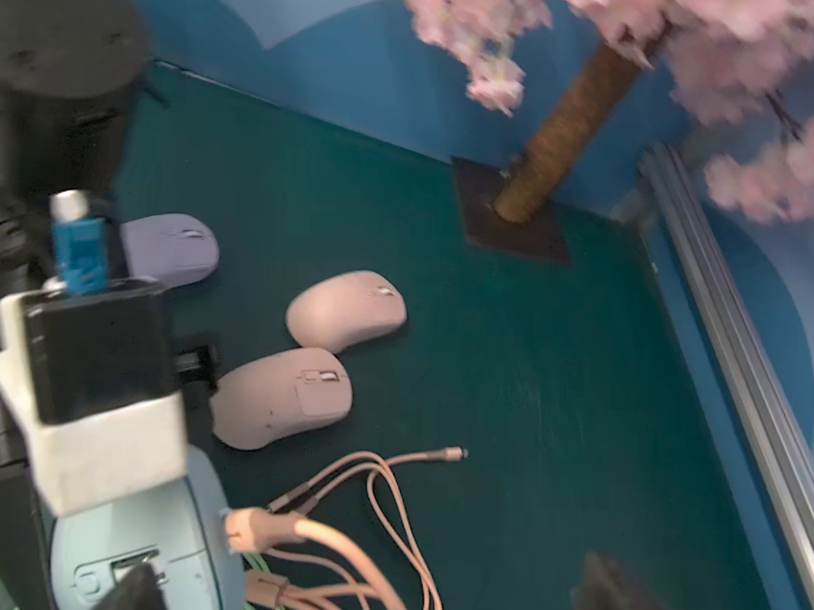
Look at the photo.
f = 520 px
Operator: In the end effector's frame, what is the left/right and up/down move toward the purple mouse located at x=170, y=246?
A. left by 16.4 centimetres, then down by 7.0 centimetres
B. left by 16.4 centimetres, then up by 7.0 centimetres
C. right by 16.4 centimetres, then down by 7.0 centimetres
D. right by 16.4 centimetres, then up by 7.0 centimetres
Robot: A. left by 16.4 centimetres, then down by 7.0 centimetres
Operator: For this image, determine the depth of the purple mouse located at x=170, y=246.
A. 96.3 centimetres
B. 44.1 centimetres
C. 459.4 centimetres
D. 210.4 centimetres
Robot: B. 44.1 centimetres
